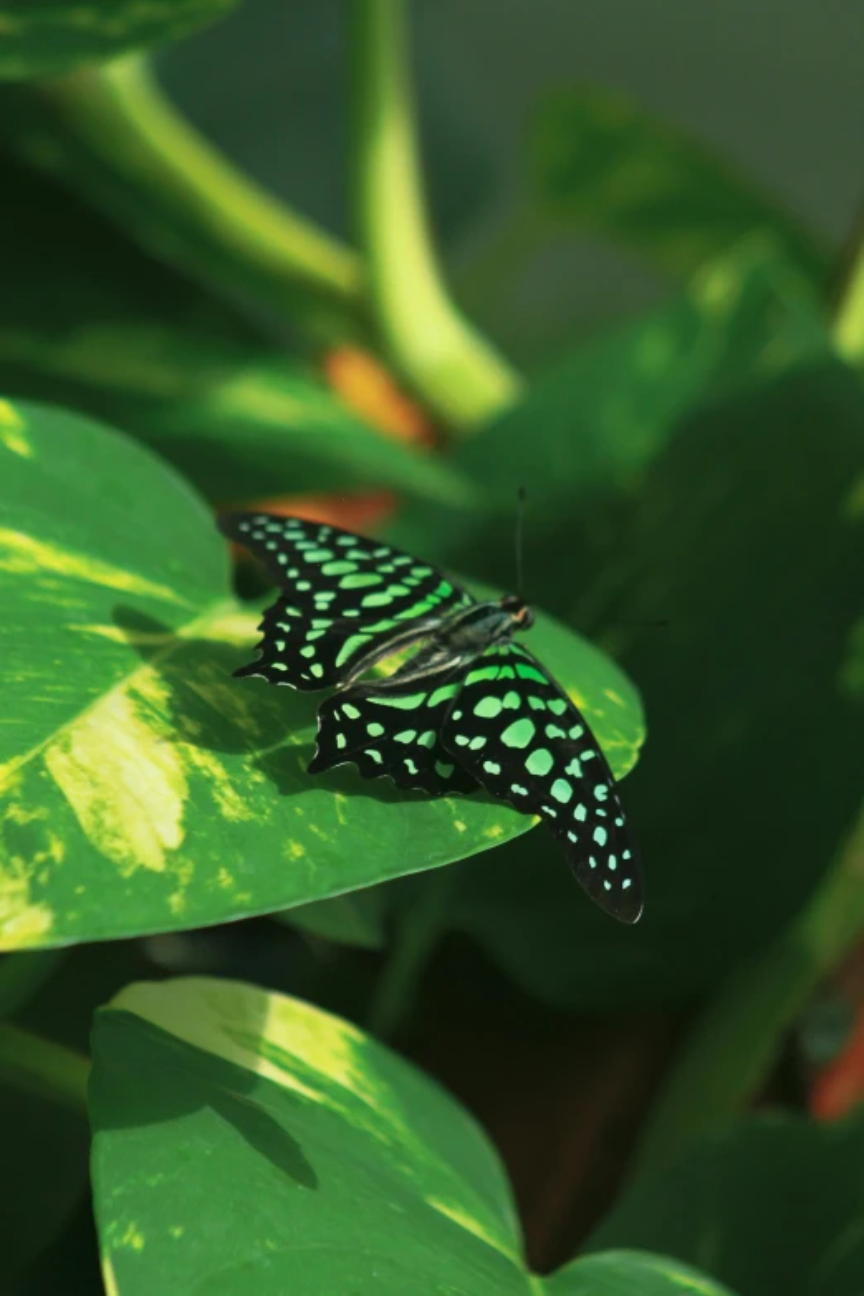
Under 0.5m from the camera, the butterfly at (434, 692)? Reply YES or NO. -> YES
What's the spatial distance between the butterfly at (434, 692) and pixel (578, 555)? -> 0.084m
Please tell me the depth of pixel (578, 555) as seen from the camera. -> 0.320m
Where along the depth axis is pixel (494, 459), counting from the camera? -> 0.362m
